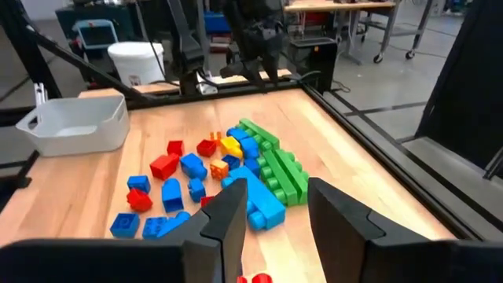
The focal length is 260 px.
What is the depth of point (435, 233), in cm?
39.8
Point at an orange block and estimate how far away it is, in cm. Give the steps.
Pixel: (218, 166)
Opposite edges: (219, 159), (219, 179)
Size in the image = 179 − 159 = 20 px
True size ≈ 3.8 cm
Depth = focal length × true size / size in the image = 260 × 3.8 / 20 = 49.4 cm
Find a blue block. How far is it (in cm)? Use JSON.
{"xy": [126, 222], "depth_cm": 40.1}
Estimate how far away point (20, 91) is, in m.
2.869
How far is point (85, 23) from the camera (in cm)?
231.3
